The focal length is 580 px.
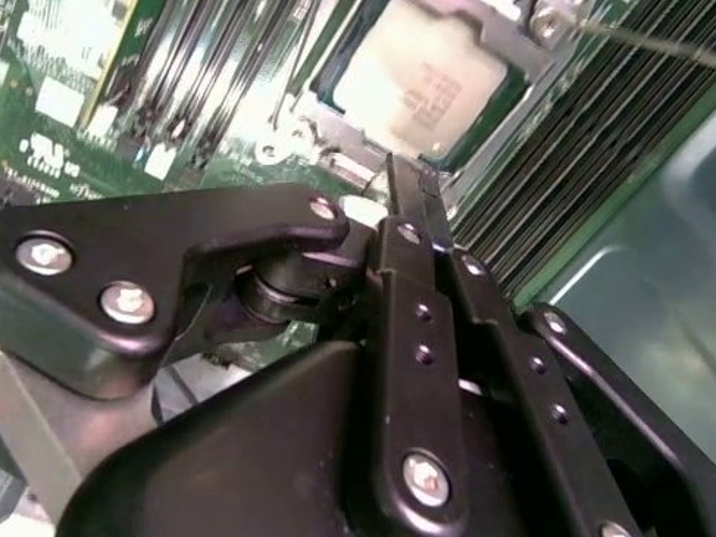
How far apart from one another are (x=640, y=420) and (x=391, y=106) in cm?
11.6

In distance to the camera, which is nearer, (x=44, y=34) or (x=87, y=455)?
(x=87, y=455)

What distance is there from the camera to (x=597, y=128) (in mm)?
190

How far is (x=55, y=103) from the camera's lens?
18.6 cm

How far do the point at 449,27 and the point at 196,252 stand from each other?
118mm

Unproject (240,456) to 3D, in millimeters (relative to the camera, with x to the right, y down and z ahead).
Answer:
(-13, 20, 64)

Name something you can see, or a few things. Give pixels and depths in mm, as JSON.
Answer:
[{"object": "thin locking lever rod", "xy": [668, 40], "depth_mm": 175}]

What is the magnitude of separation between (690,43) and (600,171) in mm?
48

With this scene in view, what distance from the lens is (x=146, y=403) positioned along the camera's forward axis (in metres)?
0.073

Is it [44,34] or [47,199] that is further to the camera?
[47,199]

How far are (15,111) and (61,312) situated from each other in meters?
0.156

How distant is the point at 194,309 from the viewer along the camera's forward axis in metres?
0.098

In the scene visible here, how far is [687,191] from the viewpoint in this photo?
19.1 cm

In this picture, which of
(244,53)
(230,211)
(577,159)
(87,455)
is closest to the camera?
(87,455)

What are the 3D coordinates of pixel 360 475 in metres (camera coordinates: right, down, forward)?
(0.000, 0.023, 0.065)

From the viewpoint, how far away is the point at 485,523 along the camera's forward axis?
0.073m

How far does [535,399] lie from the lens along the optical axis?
8.7cm

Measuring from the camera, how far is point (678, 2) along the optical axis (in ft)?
0.554
